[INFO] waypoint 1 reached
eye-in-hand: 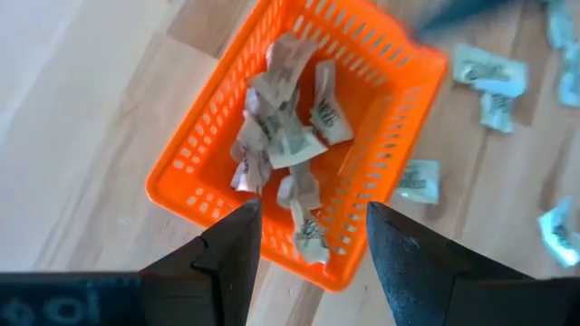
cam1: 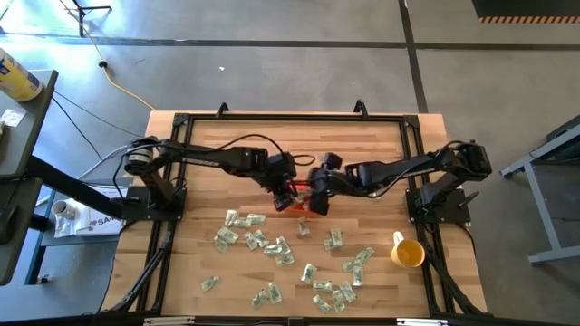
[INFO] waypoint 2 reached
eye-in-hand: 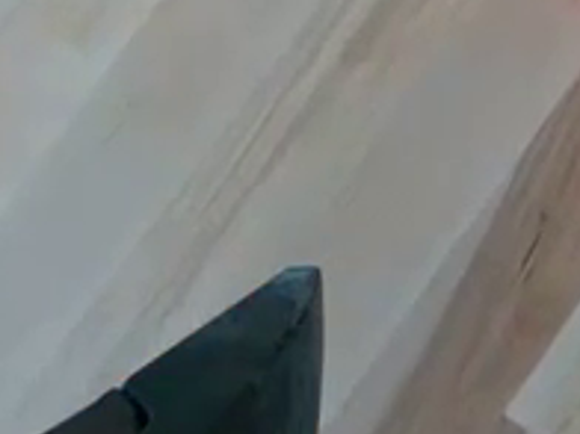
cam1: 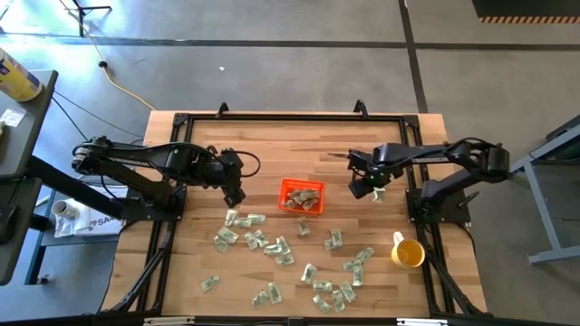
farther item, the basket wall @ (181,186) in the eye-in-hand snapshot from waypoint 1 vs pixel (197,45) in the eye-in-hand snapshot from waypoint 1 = pixel (197,45) in the eye-in-hand snapshot from waypoint 1
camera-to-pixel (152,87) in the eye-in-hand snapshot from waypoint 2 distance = 34.4 centimetres
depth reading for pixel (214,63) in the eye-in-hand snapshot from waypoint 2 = 34.0 centimetres
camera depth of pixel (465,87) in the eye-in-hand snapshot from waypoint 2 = 32.2 centimetres
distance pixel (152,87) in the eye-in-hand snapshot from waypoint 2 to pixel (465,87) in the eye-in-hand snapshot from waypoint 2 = 11.0 centimetres
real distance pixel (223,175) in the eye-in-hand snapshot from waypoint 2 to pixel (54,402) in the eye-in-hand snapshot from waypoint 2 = 9.5 centimetres
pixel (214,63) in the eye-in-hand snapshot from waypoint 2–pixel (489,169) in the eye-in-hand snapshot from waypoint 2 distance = 10.3 centimetres
